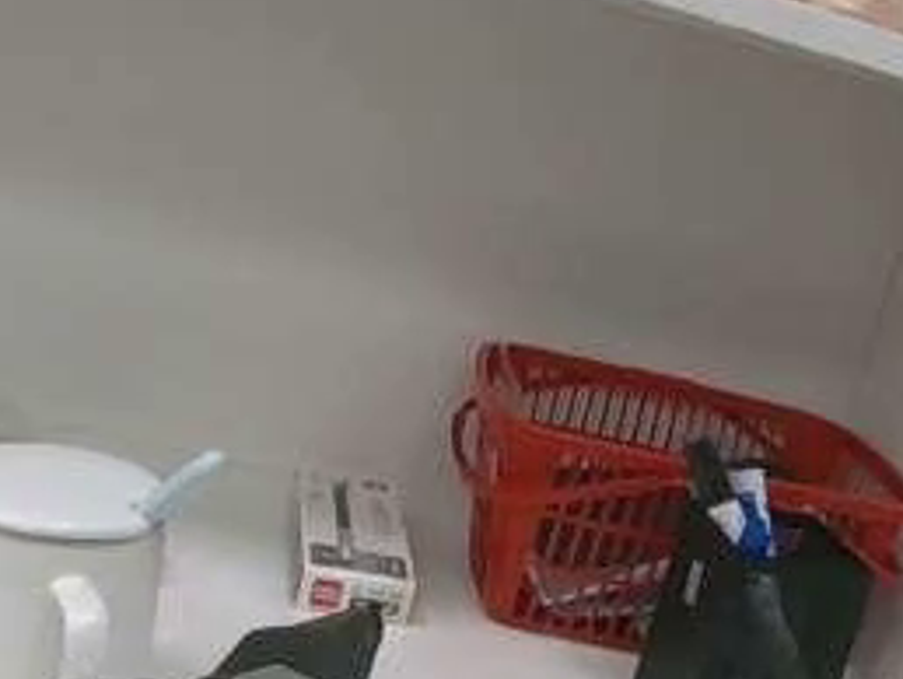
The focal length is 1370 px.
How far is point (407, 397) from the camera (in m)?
0.850
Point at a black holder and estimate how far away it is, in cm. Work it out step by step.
Location: (747, 603)
Endpoints: (657, 611), (845, 666)
Size in the image = √((845 − 657)² + (666 − 611)²) = 196 px
True size ≈ 9.3 cm
Distance from the camera = focal length × true size / size in the image = 1370 × 9.3 / 196 = 65.0 cm
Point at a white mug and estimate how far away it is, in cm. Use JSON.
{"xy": [33, 596], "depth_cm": 47.0}
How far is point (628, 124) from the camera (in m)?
0.834
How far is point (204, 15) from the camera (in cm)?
77.5
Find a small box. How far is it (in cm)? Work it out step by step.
Location: (351, 537)
Endpoints: (300, 545), (412, 549)
Size in the image = √((412 − 300)² + (549 − 545)²) = 112 px
True size ≈ 5.9 cm
Distance from the camera = focal length × true size / size in the image = 1370 × 5.9 / 112 = 72.2 cm
